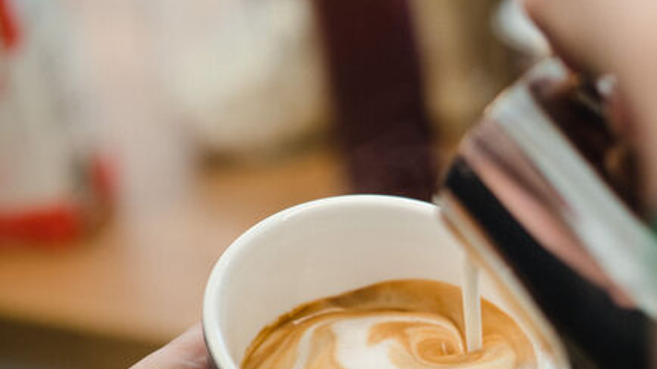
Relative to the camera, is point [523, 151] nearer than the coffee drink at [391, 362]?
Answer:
yes
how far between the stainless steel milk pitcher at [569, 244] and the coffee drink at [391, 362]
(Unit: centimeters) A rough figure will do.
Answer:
10 centimeters
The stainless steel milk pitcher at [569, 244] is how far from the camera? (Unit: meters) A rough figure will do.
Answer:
Somewhere near 0.40 meters.
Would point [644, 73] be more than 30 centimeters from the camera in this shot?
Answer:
yes
